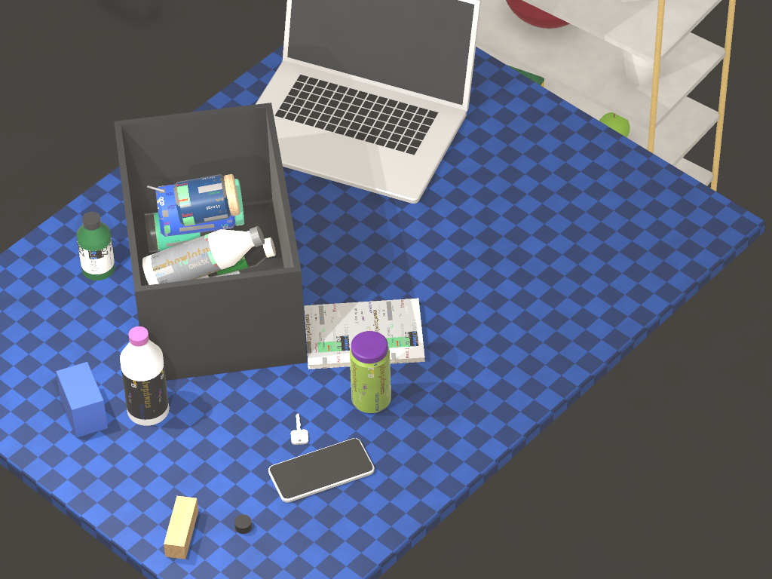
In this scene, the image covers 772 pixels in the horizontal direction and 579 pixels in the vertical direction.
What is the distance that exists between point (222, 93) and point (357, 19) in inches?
10.94

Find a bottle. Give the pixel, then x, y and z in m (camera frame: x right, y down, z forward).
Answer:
(95, 248), at (-0.477, -0.067, 4.534)

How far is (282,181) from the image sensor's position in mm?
4431

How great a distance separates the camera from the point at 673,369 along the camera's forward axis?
5.372m

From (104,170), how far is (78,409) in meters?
1.507

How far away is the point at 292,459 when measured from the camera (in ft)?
14.179

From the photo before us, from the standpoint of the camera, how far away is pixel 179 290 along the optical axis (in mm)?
4292

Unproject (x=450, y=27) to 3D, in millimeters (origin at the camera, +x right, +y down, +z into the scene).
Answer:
(111, -451, 4756)

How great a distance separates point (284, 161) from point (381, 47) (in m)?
0.273

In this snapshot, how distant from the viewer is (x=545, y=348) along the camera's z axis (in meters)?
4.475

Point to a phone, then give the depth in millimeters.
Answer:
(321, 470), 4307 millimeters

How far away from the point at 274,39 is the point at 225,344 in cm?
173.4

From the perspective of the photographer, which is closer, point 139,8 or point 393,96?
point 393,96

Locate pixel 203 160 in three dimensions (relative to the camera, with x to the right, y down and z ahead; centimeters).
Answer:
(-30.5, -21.5, 461.3)

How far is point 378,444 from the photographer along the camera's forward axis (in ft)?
14.269

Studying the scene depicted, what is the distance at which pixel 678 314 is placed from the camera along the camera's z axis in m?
5.466

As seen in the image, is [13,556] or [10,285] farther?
[13,556]

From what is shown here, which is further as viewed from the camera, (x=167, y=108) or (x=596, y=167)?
(x=167, y=108)

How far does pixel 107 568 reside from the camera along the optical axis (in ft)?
16.662
